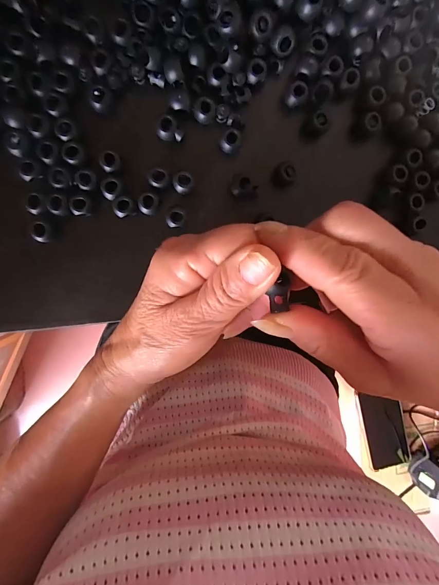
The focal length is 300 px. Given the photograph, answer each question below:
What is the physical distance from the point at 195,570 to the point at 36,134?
266mm

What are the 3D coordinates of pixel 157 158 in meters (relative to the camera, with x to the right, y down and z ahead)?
(-0.043, -0.091, 0.207)

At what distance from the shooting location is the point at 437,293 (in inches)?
4.66

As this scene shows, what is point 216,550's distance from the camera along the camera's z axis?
17.0cm

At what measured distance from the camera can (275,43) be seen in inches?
7.41

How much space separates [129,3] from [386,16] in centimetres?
16.0

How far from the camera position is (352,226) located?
0.128 meters

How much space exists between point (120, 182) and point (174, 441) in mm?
223

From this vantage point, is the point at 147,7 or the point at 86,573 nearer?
the point at 86,573

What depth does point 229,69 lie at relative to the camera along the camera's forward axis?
7.36 inches

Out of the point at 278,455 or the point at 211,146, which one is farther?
the point at 278,455

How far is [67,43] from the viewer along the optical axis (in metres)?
0.183

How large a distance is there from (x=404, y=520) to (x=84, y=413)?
0.217 meters

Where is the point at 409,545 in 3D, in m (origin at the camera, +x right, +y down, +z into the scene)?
(0.114, 0.152, 0.184)

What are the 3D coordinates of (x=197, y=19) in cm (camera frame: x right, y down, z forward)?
(-1.4, -16.7, 18.6)

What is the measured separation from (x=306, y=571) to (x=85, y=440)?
15.1 cm

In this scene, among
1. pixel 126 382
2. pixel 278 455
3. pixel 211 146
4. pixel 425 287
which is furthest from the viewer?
pixel 278 455

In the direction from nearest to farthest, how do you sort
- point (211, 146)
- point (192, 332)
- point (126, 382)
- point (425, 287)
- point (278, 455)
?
point (425, 287), point (192, 332), point (126, 382), point (211, 146), point (278, 455)

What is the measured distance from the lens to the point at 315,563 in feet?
0.563

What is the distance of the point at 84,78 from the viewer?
18.7cm

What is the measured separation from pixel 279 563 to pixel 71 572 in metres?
0.113

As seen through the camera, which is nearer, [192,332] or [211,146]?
[192,332]

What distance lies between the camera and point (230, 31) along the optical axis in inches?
7.08
